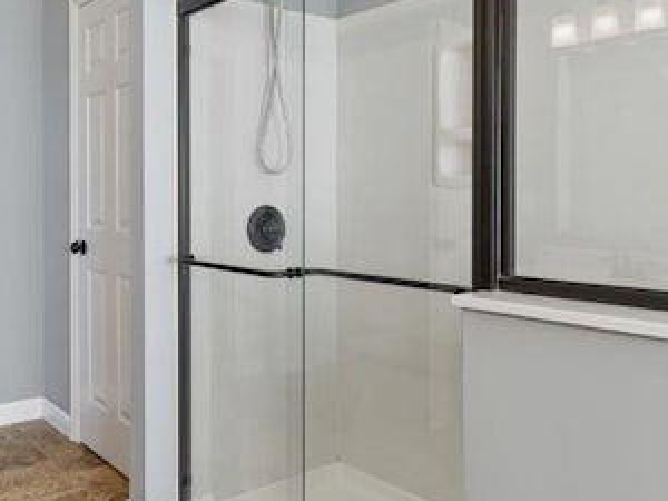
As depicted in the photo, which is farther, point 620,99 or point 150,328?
point 150,328

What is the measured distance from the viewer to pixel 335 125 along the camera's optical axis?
7.54ft

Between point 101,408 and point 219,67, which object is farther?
point 101,408

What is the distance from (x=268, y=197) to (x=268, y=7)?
23.8 inches

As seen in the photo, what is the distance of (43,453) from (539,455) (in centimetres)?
250

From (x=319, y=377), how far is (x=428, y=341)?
1.25 ft

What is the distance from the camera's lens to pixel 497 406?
1381mm

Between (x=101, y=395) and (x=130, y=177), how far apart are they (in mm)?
1077

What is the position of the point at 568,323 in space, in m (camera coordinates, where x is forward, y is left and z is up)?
(1.27, -0.38, -0.12)

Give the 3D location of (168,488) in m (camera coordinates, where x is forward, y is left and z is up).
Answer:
(2.46, 0.58, -0.82)

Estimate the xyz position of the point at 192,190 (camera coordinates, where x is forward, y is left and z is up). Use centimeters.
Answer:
(242, 50, 21)

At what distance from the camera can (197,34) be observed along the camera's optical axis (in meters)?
2.33

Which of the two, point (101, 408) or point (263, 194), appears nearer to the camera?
point (263, 194)

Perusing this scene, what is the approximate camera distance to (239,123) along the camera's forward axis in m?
2.30

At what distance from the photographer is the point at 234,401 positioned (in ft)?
7.96

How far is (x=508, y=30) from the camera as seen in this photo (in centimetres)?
144

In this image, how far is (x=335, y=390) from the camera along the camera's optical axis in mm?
2445

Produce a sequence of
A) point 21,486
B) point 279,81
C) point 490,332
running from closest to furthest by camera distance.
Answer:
point 490,332 < point 279,81 < point 21,486

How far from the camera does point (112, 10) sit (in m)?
2.84

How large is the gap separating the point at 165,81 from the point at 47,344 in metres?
1.78

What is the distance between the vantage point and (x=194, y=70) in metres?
2.36

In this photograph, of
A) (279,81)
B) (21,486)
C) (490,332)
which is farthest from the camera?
(21,486)

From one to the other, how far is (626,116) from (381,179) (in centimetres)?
91
